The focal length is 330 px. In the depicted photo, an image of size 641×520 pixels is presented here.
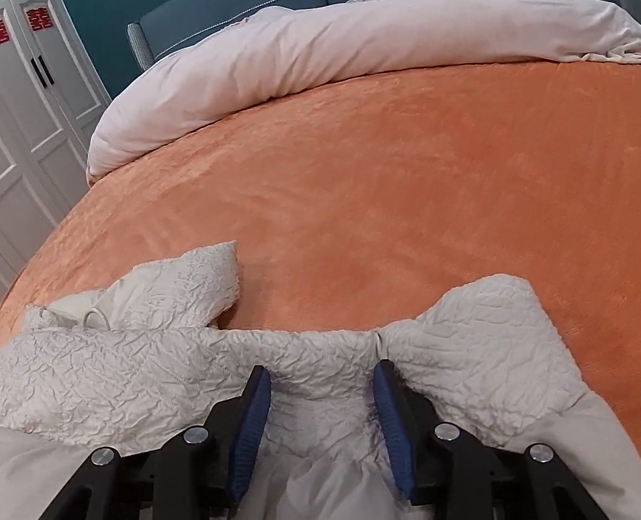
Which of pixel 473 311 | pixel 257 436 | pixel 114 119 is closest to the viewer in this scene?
pixel 257 436

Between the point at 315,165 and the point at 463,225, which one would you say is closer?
the point at 463,225

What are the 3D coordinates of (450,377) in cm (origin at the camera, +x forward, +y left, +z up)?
(10.0, -4.5, -3.9)

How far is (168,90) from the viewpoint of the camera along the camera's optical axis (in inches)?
26.65

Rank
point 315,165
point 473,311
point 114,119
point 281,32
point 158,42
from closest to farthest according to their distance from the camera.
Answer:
point 473,311 < point 315,165 < point 281,32 < point 114,119 < point 158,42

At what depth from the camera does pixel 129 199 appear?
0.504 meters

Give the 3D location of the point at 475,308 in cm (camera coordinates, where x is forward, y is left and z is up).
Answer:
(11.7, -6.1, -1.8)

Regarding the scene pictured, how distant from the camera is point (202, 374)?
115 millimetres

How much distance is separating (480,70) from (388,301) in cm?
55.2

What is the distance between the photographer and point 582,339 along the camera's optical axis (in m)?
0.110

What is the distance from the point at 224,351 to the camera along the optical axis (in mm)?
118

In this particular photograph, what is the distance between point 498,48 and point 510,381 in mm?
696

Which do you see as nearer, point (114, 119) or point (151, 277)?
point (151, 277)

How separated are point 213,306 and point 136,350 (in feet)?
0.177

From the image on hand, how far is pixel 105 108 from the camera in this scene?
1.574m

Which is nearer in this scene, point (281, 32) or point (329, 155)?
point (329, 155)

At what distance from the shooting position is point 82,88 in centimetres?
136.4

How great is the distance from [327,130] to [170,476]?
1.317 ft

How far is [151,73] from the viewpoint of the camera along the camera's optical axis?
70.1cm

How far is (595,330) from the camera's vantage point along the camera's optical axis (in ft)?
0.361

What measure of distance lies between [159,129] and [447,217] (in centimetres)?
79.8

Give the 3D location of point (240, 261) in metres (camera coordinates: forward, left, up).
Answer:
(0.236, 0.059, -0.001)

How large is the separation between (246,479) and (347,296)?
0.392 feet
